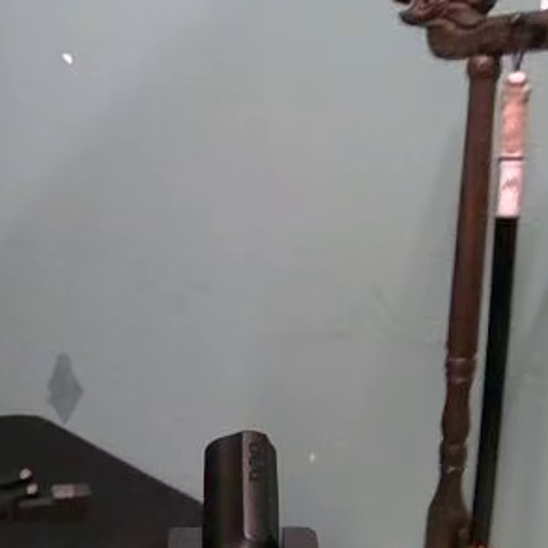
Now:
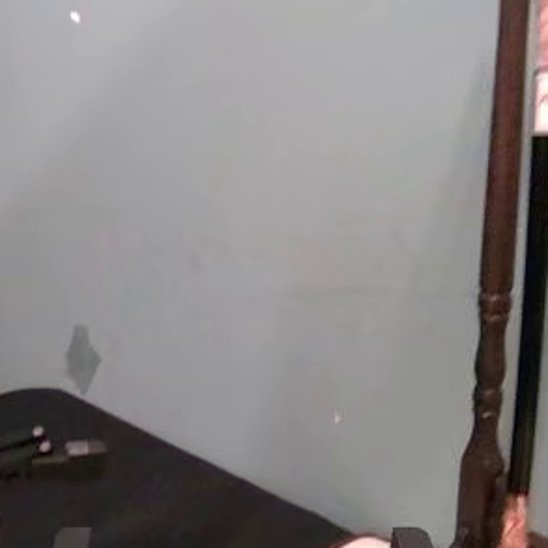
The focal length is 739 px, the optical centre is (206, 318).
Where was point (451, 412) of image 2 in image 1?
[422, 460]
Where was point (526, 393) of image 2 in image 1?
[487, 452]
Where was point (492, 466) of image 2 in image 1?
[457, 518]
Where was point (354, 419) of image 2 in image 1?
[328, 459]
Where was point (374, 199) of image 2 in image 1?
[352, 250]
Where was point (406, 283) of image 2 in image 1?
[380, 332]
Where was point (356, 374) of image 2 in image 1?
[331, 416]
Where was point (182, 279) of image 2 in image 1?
[164, 316]
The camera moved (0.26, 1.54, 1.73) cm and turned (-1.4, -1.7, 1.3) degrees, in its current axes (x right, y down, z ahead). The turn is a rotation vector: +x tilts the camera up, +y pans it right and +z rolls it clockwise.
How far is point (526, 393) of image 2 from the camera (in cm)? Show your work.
Same point in image 1: (487, 452)
Lens distortion: small
Corrected for the turn = (487, 452) rotated by (1.4, 1.7, -1.3) degrees = (514, 428)
Disparity in y = 428 - 393 = 35 px
Pixels from centre = 428 - 318 = 110 px
Depth = (focal length * move down - pixels from centre * move ahead) / disparity = (739 * 1.54 - 110 * 1.73) / 35 = (1138.06 - 190.3) / 35 = 947.76 / 35 = 27.1 cm
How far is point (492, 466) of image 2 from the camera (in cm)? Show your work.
Same point in image 1: (457, 518)
Lens distortion: small
Corrected for the turn = (457, 518) rotated by (1.4, 1.7, -1.3) degrees = (484, 495)
Disparity in y = 495 - 466 = 29 px
Pixels from centre = 495 - 318 = 177 px
Depth = (focal length * move down - pixels from centre * move ahead) / disparity = (739 * 1.54 - 177 * 1.73) / 29 = (1138.06 - 306.21) / 29 = 831.85 / 29 = 28.7 cm
